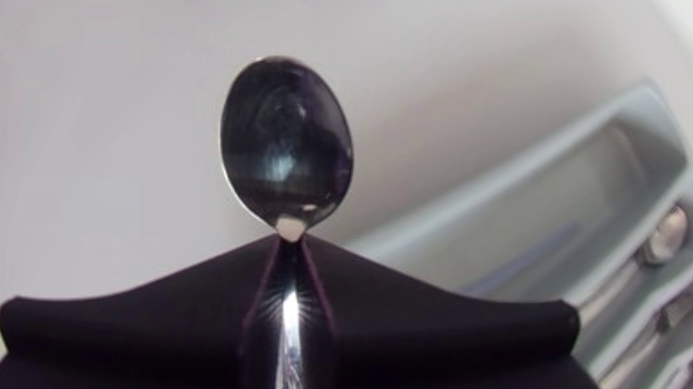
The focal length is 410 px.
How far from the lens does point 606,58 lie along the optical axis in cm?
35.2

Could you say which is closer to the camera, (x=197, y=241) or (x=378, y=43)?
(x=197, y=241)

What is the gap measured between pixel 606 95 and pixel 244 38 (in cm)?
33.7

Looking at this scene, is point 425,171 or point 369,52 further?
point 369,52

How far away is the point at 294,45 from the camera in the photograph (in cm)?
27.8

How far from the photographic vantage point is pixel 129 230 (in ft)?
0.71

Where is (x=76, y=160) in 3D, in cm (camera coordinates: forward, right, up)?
(22.1, -17.3, 1.7)

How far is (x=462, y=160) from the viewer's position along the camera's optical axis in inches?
10.82

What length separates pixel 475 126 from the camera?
0.29 m

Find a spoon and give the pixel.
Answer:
[287, 142]

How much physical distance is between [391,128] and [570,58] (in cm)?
21.6

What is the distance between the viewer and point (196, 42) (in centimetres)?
26.4

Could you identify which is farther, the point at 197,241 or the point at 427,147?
the point at 427,147

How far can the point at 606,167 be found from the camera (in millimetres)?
298

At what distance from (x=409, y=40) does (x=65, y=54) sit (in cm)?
27.0

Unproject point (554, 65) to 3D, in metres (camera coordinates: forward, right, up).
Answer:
(0.327, 0.195, 0.110)

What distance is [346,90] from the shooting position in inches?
10.81

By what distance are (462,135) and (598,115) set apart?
4.06 inches
